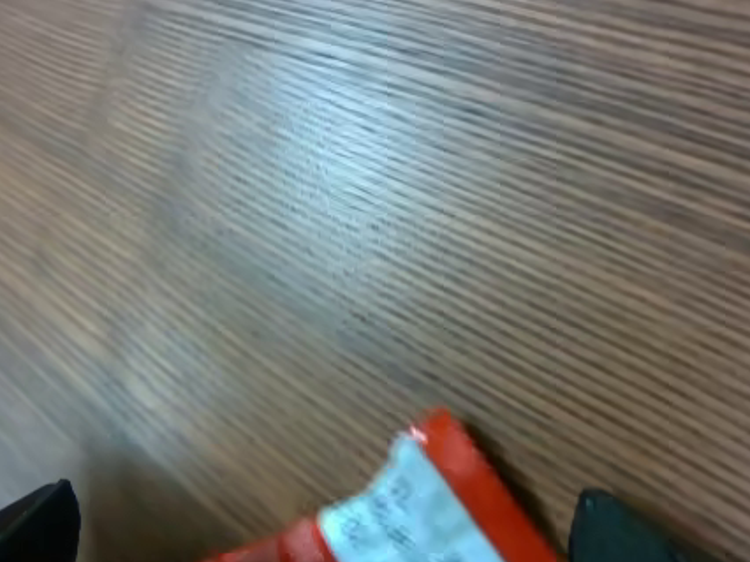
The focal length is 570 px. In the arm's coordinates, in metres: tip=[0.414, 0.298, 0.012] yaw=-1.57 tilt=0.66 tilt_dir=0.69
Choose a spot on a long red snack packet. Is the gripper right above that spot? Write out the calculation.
Long red snack packet: at (426, 552)
Where the gripper would land: (366, 489)
Error right in the picture ≈ 0.012 m
Error up in the picture ≈ -0.010 m
Picture right, in the arm's axes = (cos(yaw), sin(yaw)) = (cos(-1.57), sin(-1.57)) = (0.001, -1.000)
Picture up, in the arm's axes = (-sin(yaw), cos(yaw)) = (1.000, 0.001)
Move = error right × picture right + error up × picture up = 0.012 × (0.001, -1.000) + (-0.010) × (1.000, 0.001) = (-0.010, -0.012) m
Target = tip + move = (0.414, 0.298) + (-0.010, -0.012) = (0.404, 0.286) m
Length of the move = √((-0.010)² + (-0.012)²) = 0.016 m
Lined up (within 0.02 m)? 0.016 < 0.02, so yes
